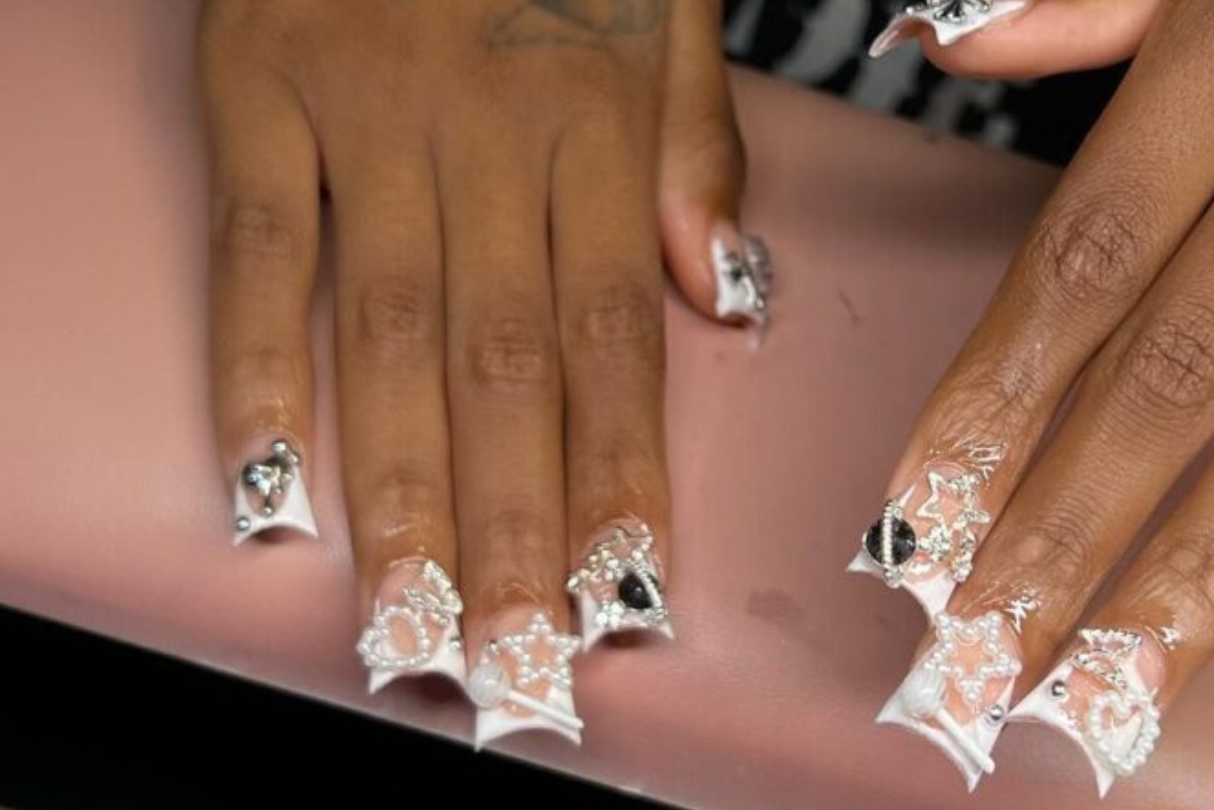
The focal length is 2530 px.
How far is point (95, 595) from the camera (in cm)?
36.8
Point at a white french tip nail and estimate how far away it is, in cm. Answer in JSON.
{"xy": [957, 6], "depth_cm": 37.3}
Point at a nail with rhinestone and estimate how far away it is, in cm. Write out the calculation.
Pixel: (960, 686)
Edges: (940, 750), (990, 609)
Size in pixels = sqrt((990 - 940)**2 + (750 - 609)**2) = 150 px
True size ~ 2.0 cm
Distance from the camera = focal length * true size / size in pixels = 2530 * 2.0 / 150 = 33.7 cm
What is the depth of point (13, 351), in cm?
37.5
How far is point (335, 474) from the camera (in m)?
0.38
